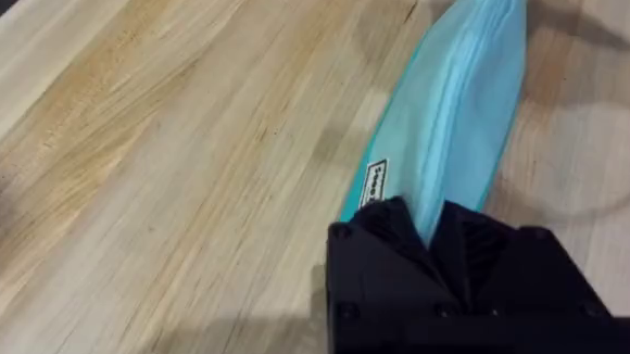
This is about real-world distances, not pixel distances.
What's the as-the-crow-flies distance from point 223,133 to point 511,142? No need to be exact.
I get 0.21 metres.

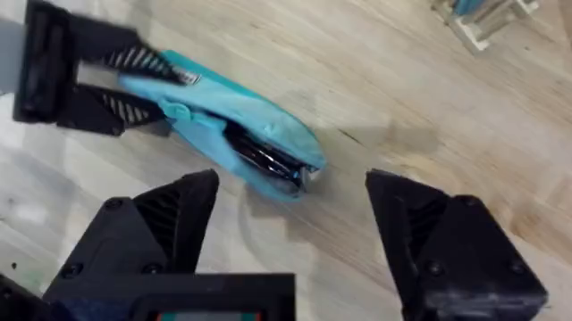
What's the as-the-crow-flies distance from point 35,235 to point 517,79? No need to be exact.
I get 0.62 metres.

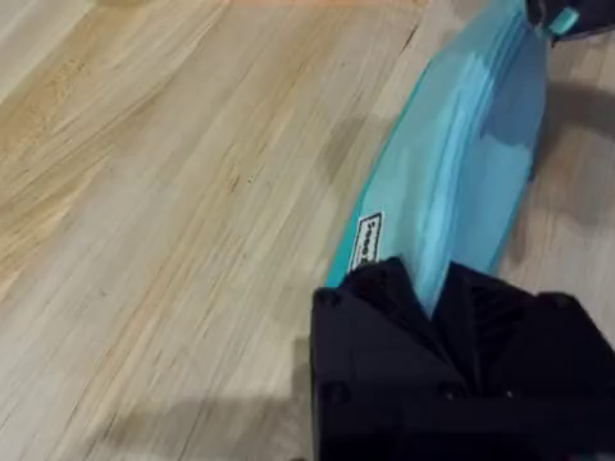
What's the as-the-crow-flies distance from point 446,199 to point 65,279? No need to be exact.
I get 0.21 metres.

